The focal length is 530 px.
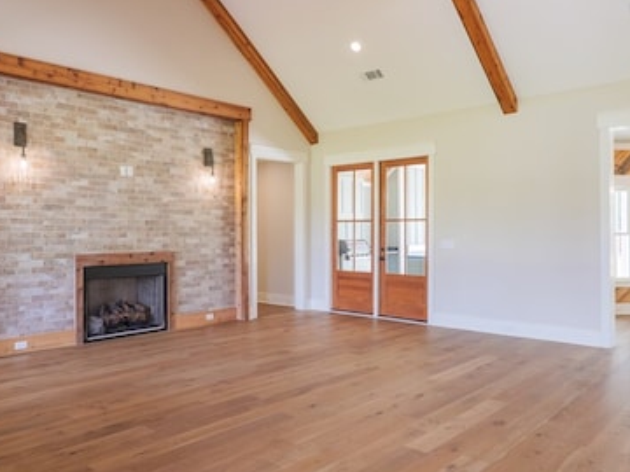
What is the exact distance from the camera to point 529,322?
6.42m

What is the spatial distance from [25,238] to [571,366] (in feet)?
18.6

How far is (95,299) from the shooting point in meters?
6.34

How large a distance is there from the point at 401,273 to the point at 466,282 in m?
1.04

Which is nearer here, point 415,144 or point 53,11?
point 53,11

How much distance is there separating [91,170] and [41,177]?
0.57 meters

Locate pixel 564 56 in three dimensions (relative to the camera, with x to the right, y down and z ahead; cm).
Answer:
(273, -196, 576)

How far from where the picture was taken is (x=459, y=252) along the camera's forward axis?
7043 mm

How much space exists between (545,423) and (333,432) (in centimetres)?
142

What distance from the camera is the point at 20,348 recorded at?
554cm

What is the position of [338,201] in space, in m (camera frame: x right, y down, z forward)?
(0.38, -0.55, 8.47)

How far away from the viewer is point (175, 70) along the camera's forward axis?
6.78 meters

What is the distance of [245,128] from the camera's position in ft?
25.1

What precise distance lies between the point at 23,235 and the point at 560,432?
17.4 feet

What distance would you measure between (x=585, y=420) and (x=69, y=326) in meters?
5.15

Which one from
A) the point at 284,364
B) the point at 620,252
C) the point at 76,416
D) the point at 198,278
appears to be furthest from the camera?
the point at 620,252

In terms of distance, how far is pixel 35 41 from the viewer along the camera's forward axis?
5.51 m

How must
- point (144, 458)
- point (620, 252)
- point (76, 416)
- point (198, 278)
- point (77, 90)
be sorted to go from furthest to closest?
point (620, 252)
point (198, 278)
point (77, 90)
point (76, 416)
point (144, 458)

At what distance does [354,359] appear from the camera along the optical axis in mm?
5248

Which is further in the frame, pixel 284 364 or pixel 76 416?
pixel 284 364

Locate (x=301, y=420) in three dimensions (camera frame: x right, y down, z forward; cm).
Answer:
(-9, 123, 354)

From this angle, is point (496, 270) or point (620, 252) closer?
point (496, 270)

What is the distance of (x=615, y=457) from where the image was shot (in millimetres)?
3003
